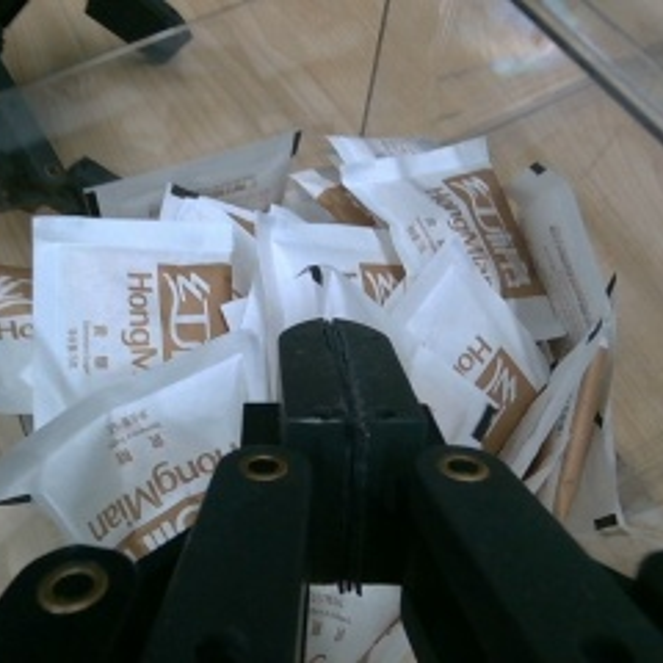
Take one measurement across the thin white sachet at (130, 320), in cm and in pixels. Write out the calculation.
True span ≈ 4.4 cm
Edges: (37, 320), (222, 320)
Span in the image = 222 - 37 = 185 px
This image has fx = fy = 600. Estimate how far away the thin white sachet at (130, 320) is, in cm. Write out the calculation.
Depth = focal length * true span / span in the image = 600 * 4.4 / 185 = 14.3 cm
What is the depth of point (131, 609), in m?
0.055
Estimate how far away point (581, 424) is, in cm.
13.2
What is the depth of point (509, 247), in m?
0.169
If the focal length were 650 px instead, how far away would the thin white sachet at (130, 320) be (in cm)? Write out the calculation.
Depth = focal length * true span / span in the image = 650 * 4.4 / 185 = 15.5 cm
